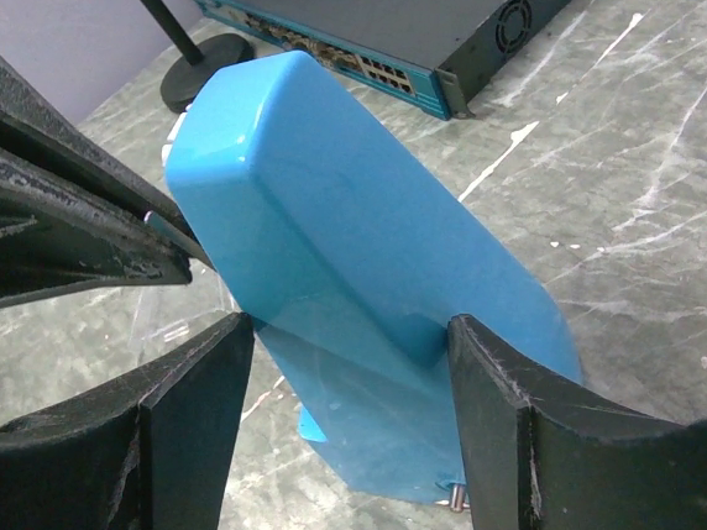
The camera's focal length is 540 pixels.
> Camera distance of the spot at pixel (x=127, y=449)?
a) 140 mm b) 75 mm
b)
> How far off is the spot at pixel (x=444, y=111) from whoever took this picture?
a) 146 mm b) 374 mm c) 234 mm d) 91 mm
b)
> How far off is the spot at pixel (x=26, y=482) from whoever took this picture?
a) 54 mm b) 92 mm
a)
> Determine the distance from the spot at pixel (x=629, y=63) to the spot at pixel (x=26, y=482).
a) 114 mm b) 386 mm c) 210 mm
b)
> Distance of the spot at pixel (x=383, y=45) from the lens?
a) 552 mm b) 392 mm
b)
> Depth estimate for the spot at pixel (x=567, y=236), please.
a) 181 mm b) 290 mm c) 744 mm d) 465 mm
b)
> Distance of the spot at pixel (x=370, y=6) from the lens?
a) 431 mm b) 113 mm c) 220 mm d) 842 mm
a)
